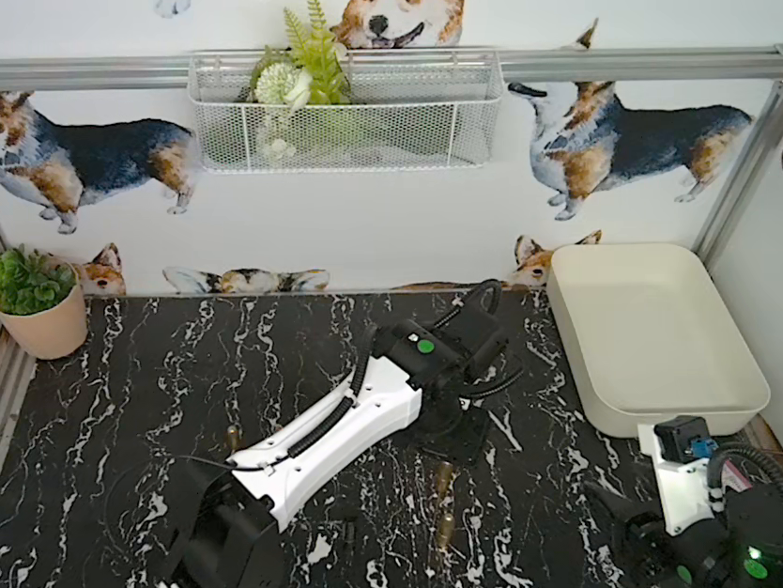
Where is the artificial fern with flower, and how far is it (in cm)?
(305, 72), 83.2 cm
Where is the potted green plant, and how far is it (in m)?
(38, 294), 1.055 m
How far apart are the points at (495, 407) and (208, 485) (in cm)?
63.8
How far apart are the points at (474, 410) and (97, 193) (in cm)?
69.3
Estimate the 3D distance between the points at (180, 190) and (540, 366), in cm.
64.2
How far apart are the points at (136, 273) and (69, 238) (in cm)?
13.2
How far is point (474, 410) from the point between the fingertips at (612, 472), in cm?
17.4
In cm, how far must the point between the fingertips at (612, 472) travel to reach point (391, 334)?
24.9
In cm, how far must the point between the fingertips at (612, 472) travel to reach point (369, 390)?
25.3
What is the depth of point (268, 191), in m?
1.127
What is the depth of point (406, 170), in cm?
93.4
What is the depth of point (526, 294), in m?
1.249
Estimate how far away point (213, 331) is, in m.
1.196
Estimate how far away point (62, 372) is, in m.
1.139
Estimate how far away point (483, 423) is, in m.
0.789
